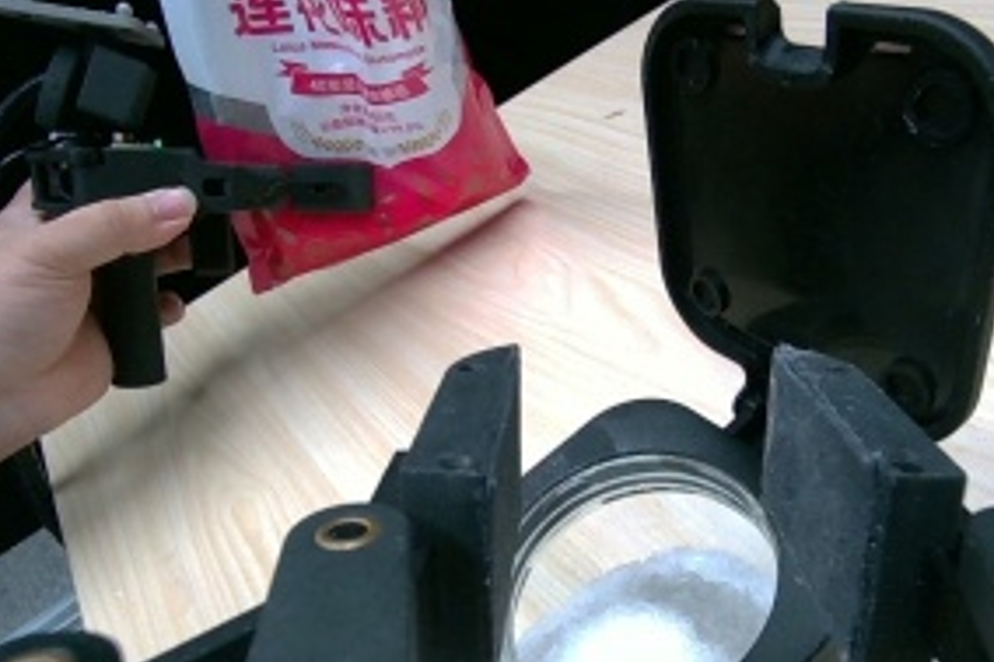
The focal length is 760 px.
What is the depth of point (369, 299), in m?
0.42
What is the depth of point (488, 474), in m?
0.07
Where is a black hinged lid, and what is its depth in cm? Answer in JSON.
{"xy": [834, 152], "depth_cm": 12.1}
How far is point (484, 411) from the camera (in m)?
0.08
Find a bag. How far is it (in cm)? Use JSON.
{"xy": [320, 50], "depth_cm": 32.0}
